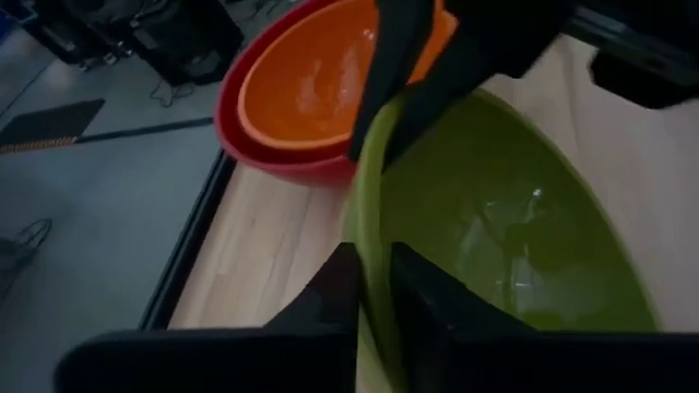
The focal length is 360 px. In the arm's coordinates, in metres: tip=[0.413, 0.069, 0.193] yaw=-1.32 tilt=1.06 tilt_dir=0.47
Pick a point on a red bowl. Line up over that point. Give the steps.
Red bowl: at (319, 167)
Going straight down, the gripper lands at: (384, 262)
Gap right in the picture ≈ -0.064 m
Gap up in the picture ≈ 0.126 m
Picture right, in the arm's axes = (cos(yaw), sin(yaw)) = (cos(-1.32), sin(-1.32)) = (0.248, -0.969)
Picture up, in the arm's axes = (-sin(yaw), cos(yaw)) = (0.969, 0.248)
Move = gap right × picture right + gap up × picture up = -0.064 × (0.248, -0.969) + 0.126 × (0.969, 0.248) = (0.106, 0.093) m
New position = tip + move = (0.413, 0.069) + (0.106, 0.093) = (0.519, 0.162) m
Length of the move = √(0.106² + 0.093²) = 0.141 m
Lined up already (within 0.02 m)? 0.141 ≥ 0.02, so no
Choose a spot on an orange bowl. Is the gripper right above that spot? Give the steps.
Orange bowl: at (299, 98)
Going straight down, the gripper lands at: (384, 262)
Gap right in the picture ≈ -0.113 m
Gap up in the picture ≈ 0.274 m
Picture right, in the arm's axes = (cos(yaw), sin(yaw)) = (cos(-1.32), sin(-1.32)) = (0.248, -0.969)
Picture up, in the arm's axes = (-sin(yaw), cos(yaw)) = (0.969, 0.248)
Move = gap right × picture right + gap up × picture up = -0.113 × (0.248, -0.969) + 0.274 × (0.969, 0.248) = (0.237, 0.177) m
New position = tip + move = (0.413, 0.069) + (0.237, 0.177) = (0.650, 0.246) m
Length of the move = √(0.237² + 0.177²) = 0.296 m
Lined up (within 0.02 m)? 0.296 ≥ 0.02, so no
